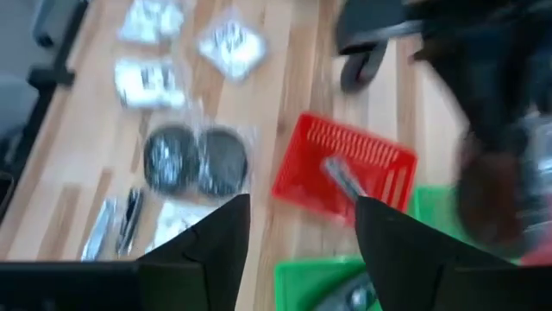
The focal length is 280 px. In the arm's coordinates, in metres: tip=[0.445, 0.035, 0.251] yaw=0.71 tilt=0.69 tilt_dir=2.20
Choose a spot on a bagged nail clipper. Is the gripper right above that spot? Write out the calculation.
Bagged nail clipper: pixel (230, 43)
Going straight down, the gripper lands at: (271, 237)
Offset right in the picture ≈ -0.065 m
Offset up in the picture ≈ 0.275 m
Picture right, in the arm's axes = (cos(yaw), sin(yaw)) = (cos(0.71), sin(0.71)) = (0.758, 0.652)
Picture up, in the arm's axes = (-sin(yaw), cos(yaw)) = (-0.652, 0.758)
Move = offset right × picture right + offset up × picture up = -0.065 × (0.758, 0.652) + 0.275 × (-0.652, 0.758) = (-0.229, 0.166) m
Target = tip + move = (0.445, 0.035) + (-0.229, 0.166) = (0.216, 0.201) m
Length of the move = √((-0.229)² + 0.166²) = 0.283 m
Lined up (within 0.02 m)? 0.283 ≥ 0.02, so no
